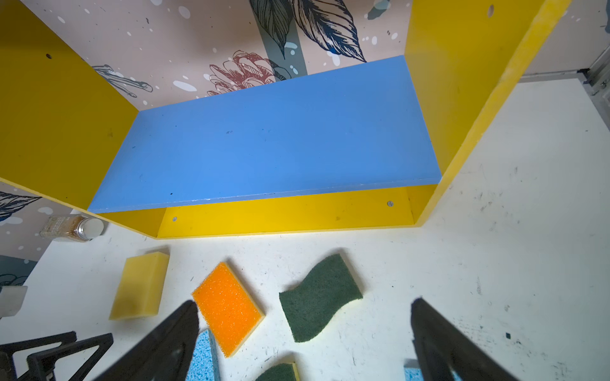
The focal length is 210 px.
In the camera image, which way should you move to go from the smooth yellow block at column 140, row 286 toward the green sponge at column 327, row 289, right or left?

right

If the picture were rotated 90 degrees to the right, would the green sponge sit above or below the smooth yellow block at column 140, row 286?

below

